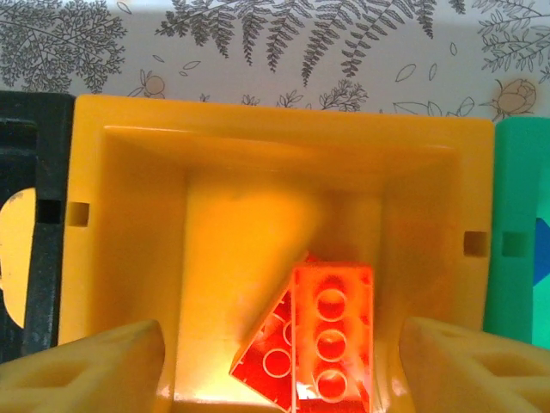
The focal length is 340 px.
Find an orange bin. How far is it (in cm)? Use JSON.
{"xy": [198, 201], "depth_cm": 17.0}
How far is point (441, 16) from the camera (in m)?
0.168
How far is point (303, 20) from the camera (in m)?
0.171
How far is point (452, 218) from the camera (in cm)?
9.3
